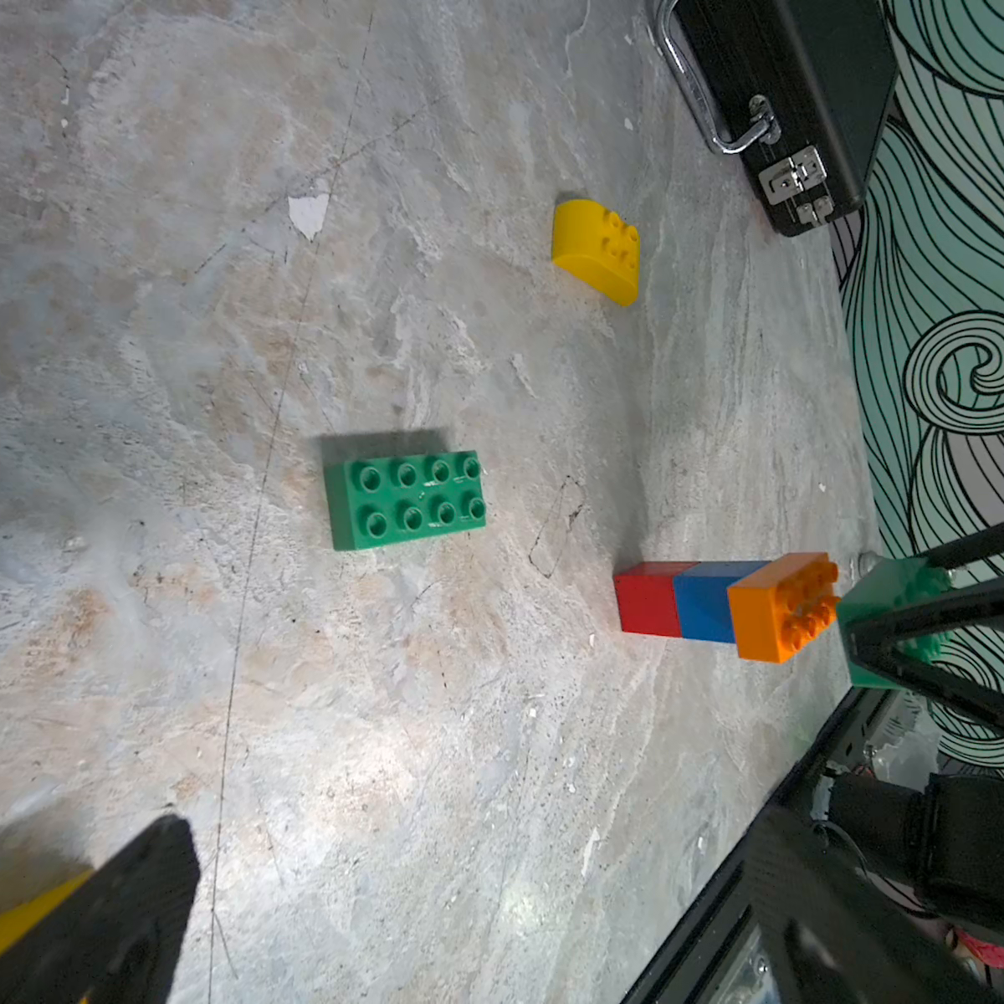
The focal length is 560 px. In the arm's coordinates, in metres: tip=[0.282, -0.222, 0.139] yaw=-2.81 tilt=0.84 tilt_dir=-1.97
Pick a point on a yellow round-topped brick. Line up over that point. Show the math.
Yellow round-topped brick: at (596, 252)
Spot straight below the gripper: (248, 702)
Gap right in the picture: about 0.170 m
Gap up in the picture: about 0.207 m
Picture right, in the arm's axes = (cos(yaw), sin(yaw)) = (cos(-2.81), sin(-2.81)) = (-0.946, -0.326)
Picture up, in the arm's axes = (-sin(yaw), cos(yaw)) = (0.326, -0.946)
Move = gap right * picture right + gap up * picture up = 0.170 * (-0.946, -0.326) + 0.207 * (0.326, -0.946) = (-0.093, -0.251) m
Goal = tip + move = (0.282, -0.222) + (-0.093, -0.251) = (0.189, -0.473) m
Distance to move = sqrt((-0.093)^2 + (-0.251)^2) = 0.268 m
Lined up before the move (within 0.02 m)? 0.268 >= 0.02, so no
